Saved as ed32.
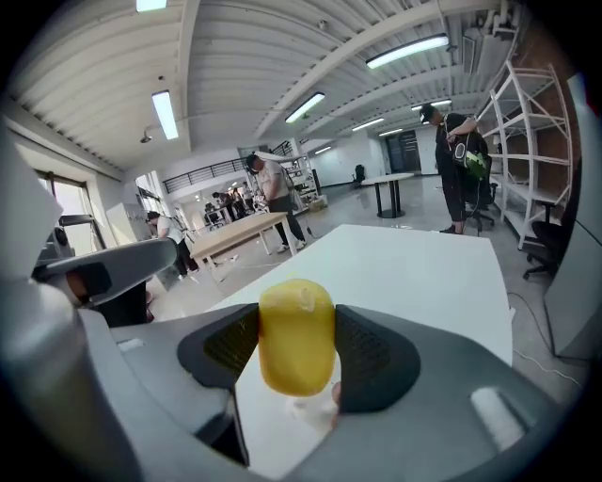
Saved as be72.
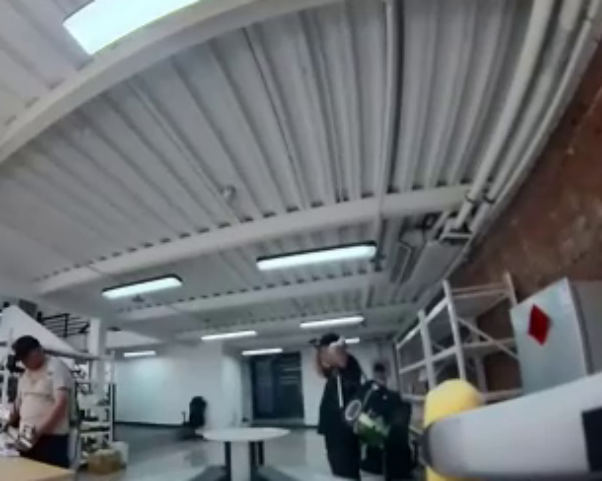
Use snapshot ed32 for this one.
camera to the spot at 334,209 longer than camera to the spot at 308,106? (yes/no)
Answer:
yes
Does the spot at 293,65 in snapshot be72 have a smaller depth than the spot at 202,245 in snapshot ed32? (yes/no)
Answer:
no
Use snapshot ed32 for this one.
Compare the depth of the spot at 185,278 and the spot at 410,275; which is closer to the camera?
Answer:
the spot at 410,275
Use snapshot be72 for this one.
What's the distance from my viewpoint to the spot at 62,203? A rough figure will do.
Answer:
7 feet
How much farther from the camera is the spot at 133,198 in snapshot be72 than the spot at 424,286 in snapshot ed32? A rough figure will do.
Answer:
7 feet
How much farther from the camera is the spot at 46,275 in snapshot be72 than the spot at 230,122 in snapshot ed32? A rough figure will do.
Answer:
2 feet
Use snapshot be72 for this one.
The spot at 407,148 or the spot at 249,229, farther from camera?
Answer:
the spot at 249,229
